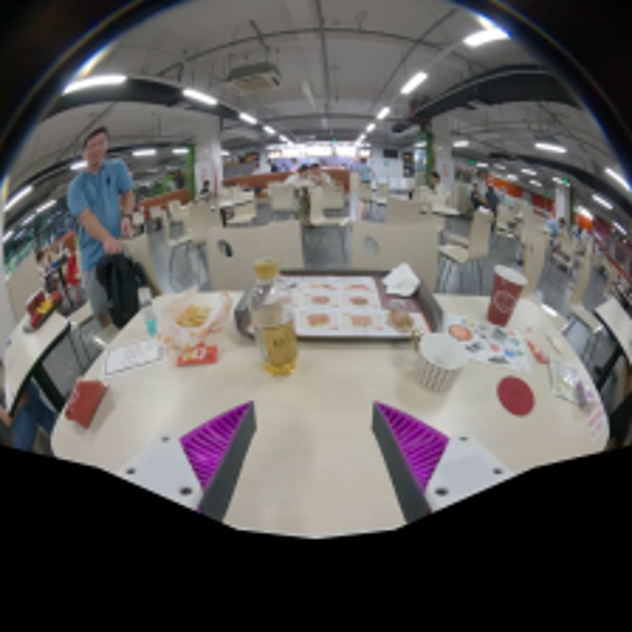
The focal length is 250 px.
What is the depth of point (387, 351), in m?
0.420
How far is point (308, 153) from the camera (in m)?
6.719
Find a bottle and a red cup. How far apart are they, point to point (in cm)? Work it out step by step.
Bottle: pixel (272, 308), depth ≈ 30.9 cm
Red cup: pixel (509, 283), depth ≈ 40.1 cm
Difference across the image ≈ 46.9 cm
Depth difference = 40.1 - 30.9 = 9.2 cm
Total distance = √(difference across the image² + depth difference²) = √(46.9² + 9.2²) = 47.8 cm
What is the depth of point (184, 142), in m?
5.098
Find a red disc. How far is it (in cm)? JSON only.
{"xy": [517, 396], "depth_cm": 29.2}
